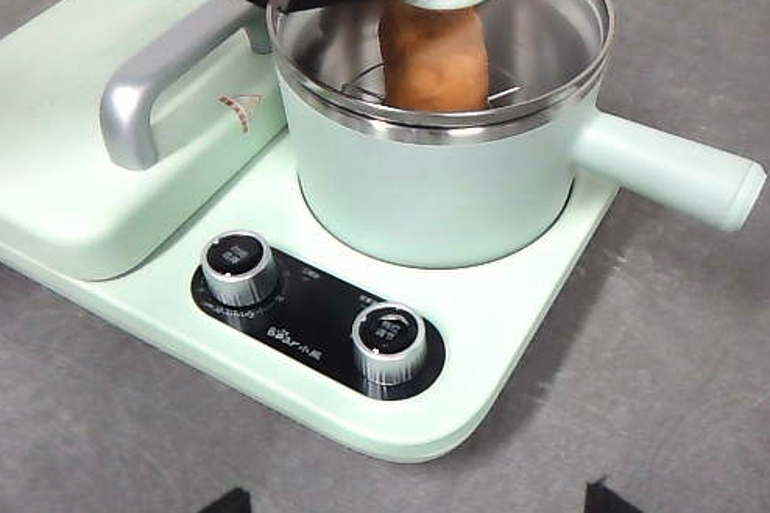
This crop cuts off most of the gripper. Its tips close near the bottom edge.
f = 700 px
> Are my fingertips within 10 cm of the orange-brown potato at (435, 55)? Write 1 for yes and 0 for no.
0
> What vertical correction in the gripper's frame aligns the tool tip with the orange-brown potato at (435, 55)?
up by 7.7 cm
